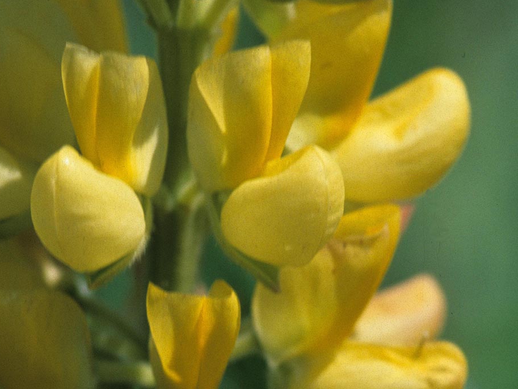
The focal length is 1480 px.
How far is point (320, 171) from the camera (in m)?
0.10
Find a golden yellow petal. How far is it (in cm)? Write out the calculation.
Pixel: (327, 287)
Opposite edges: (266, 354), (399, 209)
Size in pixels = sqrt((399 - 266)**2 + (354 - 209)**2) = 197 px
Physical size ~ 1.4 cm
Depth = focal length * physical size / size in pixels = 1480 * 1.4 / 197 = 10.5 cm
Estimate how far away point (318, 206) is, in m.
0.10
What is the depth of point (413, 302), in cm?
12.4
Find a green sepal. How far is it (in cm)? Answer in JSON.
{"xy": [240, 256], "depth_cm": 10.3}
